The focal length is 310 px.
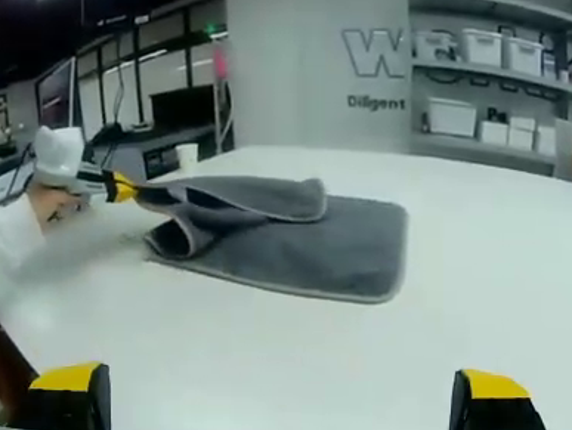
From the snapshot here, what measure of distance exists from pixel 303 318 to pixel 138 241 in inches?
13.27

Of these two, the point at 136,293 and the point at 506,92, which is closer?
the point at 136,293

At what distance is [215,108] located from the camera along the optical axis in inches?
115.60

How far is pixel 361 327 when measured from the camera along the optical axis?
0.299m

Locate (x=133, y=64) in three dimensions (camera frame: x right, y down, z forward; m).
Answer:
(-2.213, -2.272, 3.857)

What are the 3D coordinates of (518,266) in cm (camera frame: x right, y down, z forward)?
(35.4, 7.3, 37.6)

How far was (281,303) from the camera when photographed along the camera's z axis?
341 millimetres

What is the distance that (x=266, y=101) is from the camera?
2.903 meters

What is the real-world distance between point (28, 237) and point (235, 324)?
30.3 centimetres

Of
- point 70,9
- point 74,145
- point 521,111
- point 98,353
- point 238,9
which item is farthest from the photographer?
point 70,9

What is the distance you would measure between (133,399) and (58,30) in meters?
5.258

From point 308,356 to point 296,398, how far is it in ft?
0.159

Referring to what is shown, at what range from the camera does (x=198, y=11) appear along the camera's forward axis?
320.9 centimetres

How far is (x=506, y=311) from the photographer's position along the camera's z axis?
29.0 cm

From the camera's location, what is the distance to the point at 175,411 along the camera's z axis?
203 millimetres

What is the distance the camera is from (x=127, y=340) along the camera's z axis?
278mm

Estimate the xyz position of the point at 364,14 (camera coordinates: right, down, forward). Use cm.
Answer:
(72.8, -182.8, 235.7)

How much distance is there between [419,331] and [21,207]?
505 millimetres

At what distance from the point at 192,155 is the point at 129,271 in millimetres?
613

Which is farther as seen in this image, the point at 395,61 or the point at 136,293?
the point at 395,61

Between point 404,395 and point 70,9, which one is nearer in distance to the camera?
point 404,395

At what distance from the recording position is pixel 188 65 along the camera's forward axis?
3586 millimetres

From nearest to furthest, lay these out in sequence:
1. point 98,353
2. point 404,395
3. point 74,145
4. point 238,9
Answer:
point 404,395 < point 98,353 < point 74,145 < point 238,9
